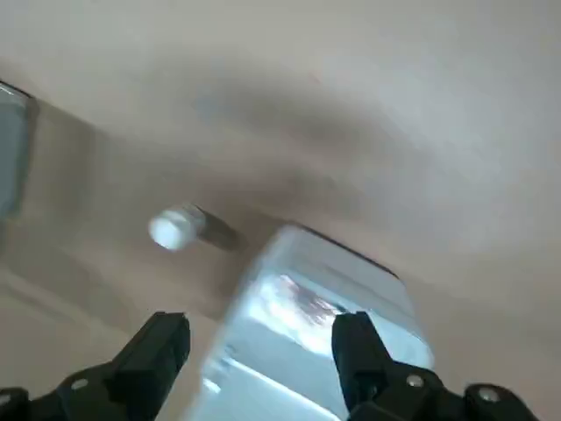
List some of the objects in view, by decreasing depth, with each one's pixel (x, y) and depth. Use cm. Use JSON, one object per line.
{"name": "gray plastic box", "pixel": [15, 105], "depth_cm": 38.0}
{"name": "gray plastic box", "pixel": [271, 358], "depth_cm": 34.3}
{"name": "small white cylinder", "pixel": [173, 229], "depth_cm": 33.7}

